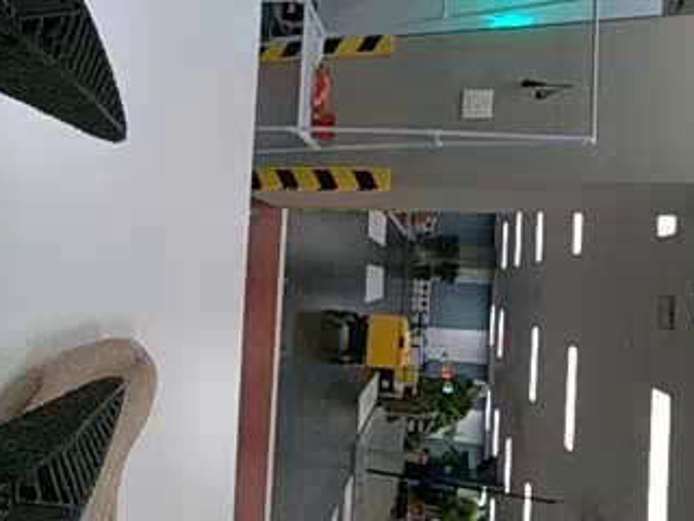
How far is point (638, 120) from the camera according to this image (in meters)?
1.948

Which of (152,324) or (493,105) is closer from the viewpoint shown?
(152,324)

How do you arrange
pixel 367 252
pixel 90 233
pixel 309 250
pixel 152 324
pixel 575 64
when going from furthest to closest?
pixel 367 252 → pixel 309 250 → pixel 575 64 → pixel 152 324 → pixel 90 233

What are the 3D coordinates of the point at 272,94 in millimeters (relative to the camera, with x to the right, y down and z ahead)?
(-365, -805, 2249)

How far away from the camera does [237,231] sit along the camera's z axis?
0.575 metres

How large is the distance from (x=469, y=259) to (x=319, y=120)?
12.774 m

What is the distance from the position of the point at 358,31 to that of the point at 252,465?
247.7 centimetres

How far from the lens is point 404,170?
214.5cm

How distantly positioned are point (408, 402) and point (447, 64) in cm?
747.1

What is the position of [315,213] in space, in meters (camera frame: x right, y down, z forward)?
(-0.274, -0.396, 3.985)

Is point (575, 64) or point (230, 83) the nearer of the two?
point (230, 83)

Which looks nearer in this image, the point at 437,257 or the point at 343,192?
the point at 343,192

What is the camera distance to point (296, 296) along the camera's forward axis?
3575 mm

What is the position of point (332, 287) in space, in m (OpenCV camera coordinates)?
(-0.152, 0.274, 4.760)

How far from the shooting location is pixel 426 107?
213.1 centimetres

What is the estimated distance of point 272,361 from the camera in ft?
10.081

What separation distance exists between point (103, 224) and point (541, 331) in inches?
338.45

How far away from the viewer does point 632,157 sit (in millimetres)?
1943

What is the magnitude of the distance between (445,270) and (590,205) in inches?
475.93

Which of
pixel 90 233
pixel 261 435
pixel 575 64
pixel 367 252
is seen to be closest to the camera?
pixel 90 233

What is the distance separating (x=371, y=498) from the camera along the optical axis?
7.486 m

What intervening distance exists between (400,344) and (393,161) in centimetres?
291.5

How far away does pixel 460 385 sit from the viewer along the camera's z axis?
9.483 metres
